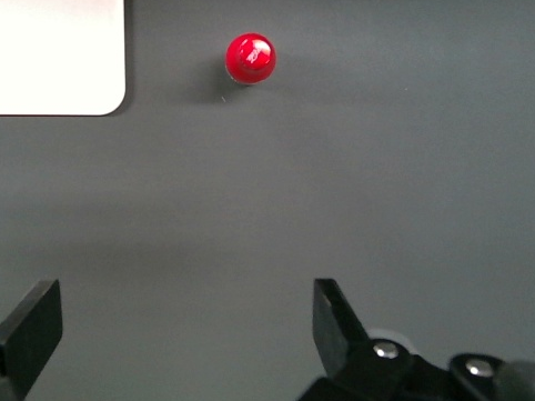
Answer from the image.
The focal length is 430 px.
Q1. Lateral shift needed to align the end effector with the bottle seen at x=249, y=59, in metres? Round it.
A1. right: 0.05 metres

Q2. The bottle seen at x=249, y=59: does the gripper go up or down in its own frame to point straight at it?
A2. up

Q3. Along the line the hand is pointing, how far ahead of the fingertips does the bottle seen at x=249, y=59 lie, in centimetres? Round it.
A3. 27 centimetres

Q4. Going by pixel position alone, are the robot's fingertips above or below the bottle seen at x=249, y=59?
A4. below

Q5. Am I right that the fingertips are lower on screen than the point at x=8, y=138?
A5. yes

